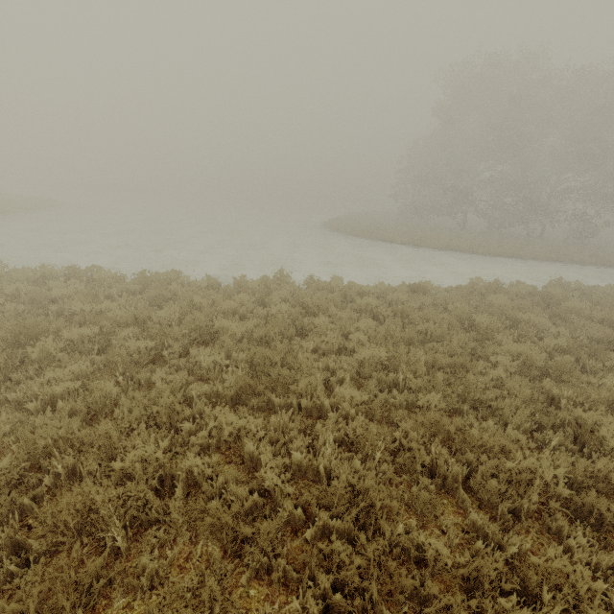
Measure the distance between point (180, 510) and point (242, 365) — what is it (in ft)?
8.26

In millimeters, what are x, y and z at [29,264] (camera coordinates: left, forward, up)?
(11521, 12734, 1771)

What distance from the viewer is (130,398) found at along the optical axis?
4.78 meters

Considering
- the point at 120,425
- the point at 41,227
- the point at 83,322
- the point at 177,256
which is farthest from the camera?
the point at 41,227

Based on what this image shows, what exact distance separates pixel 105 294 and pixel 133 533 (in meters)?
7.52

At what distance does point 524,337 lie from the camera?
8234 mm

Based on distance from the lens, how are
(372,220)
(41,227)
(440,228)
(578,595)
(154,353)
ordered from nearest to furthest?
(578,595)
(154,353)
(41,227)
(440,228)
(372,220)

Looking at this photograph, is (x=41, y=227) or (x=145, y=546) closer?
(x=145, y=546)

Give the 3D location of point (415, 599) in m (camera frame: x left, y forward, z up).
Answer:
(-1.02, 2.87, -2.73)

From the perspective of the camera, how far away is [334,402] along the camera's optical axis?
5195mm

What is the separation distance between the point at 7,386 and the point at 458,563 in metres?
7.08

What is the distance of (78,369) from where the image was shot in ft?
17.3

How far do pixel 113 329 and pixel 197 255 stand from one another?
36.0 ft

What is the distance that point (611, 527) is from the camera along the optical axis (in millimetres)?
3547

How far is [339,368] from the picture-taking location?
6367 millimetres

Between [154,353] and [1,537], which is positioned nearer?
[1,537]

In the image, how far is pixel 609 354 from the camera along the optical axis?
25.6ft

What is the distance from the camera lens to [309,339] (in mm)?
7281

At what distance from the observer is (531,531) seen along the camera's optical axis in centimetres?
365

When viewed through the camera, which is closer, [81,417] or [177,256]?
[81,417]
